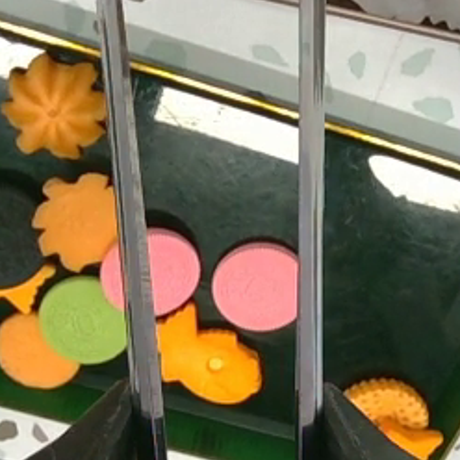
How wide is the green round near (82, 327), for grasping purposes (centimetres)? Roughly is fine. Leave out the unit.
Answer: 4
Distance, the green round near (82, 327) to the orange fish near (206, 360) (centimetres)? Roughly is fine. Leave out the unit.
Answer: 6
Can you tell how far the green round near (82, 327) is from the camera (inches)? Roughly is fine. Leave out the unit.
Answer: 13
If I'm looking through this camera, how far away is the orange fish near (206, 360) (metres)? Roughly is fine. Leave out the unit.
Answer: 0.35
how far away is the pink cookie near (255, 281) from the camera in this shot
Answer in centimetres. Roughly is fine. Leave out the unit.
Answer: 33
